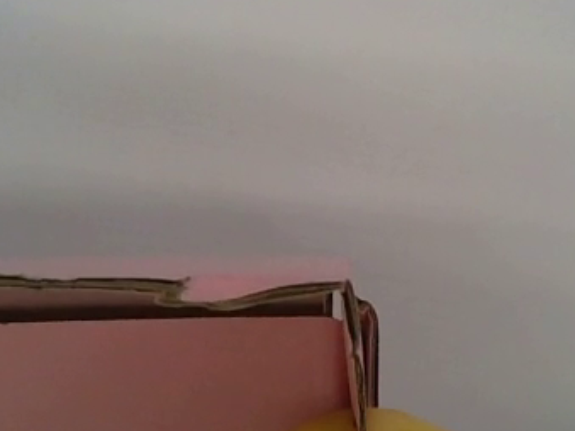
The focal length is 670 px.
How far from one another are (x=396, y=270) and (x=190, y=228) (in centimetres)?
7.0

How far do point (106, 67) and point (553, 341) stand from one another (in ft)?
0.628

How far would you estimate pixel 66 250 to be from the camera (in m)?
0.227

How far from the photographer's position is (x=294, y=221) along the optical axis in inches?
8.77

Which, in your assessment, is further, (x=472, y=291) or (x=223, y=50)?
(x=223, y=50)

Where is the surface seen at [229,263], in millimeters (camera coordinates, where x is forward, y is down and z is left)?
(218, 15, 18)

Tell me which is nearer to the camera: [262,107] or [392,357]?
[392,357]

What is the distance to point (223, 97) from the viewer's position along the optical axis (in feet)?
0.823

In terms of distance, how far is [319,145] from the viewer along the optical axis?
0.236 meters

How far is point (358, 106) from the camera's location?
242 millimetres

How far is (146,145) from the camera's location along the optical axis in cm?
24.4

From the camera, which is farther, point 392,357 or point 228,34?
point 228,34

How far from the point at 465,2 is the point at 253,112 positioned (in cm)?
9.9

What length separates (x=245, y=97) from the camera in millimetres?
250

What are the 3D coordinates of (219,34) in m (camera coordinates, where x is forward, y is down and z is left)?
(0.266, -0.072, 0.027)

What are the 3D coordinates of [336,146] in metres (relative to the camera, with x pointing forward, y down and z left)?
(0.235, -0.025, -0.018)

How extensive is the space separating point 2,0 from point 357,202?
17.9 centimetres

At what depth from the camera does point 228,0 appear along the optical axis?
275 mm

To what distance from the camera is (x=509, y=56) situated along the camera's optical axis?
246 mm

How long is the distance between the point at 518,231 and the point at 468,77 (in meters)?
0.066

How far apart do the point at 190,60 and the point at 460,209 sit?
12.0cm
